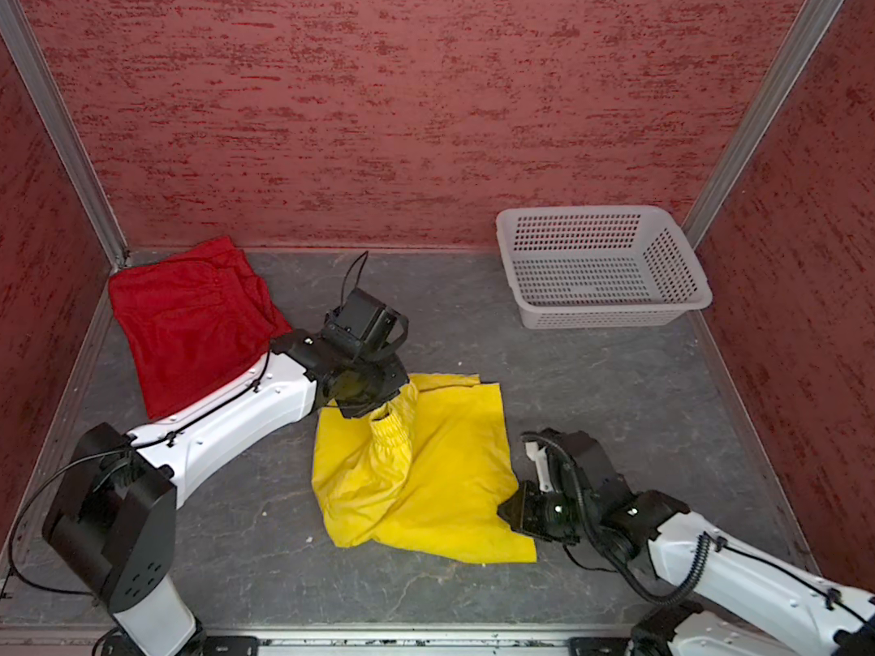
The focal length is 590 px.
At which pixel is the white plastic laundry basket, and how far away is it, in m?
(635, 267), 1.212 m
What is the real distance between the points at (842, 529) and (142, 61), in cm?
127.2
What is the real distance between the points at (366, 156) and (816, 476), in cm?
89.2
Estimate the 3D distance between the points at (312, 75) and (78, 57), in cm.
37.5
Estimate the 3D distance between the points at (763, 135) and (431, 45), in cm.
61.0
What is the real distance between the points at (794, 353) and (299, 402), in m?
0.839
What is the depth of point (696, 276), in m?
1.080
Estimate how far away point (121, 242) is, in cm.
125.4
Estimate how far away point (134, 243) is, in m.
1.261
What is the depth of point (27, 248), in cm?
95.1
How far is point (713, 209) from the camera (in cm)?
116.9
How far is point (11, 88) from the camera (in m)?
0.923
